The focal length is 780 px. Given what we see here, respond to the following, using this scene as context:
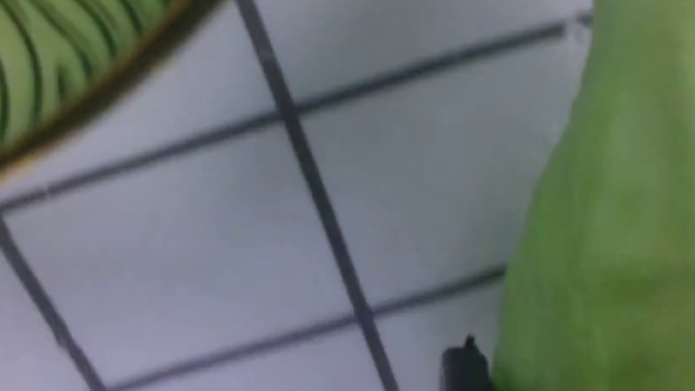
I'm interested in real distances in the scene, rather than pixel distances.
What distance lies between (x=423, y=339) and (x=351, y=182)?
3.1 cm

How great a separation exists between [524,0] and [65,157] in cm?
7.0

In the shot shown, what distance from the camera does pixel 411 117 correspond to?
0.115m

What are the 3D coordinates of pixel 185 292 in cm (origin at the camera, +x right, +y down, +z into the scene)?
(-2.6, 1.6, 12.4)

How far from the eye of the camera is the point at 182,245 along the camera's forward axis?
12.1 cm

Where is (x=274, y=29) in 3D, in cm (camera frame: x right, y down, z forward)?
(-1.0, -2.3, 11.0)

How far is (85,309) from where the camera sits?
0.406ft

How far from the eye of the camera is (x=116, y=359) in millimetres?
127

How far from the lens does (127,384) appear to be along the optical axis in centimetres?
12.9

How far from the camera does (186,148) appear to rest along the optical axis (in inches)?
4.54

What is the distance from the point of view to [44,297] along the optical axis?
0.402 feet

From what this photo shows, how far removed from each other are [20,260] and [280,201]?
4.1 cm

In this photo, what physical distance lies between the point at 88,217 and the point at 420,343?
5.7cm

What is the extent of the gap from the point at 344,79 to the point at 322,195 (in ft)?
0.060

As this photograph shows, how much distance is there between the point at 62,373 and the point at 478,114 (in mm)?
79

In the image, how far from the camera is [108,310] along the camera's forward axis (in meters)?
0.124

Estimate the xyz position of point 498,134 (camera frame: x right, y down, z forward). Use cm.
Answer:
(2.3, -0.9, 11.7)

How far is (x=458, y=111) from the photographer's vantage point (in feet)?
0.379
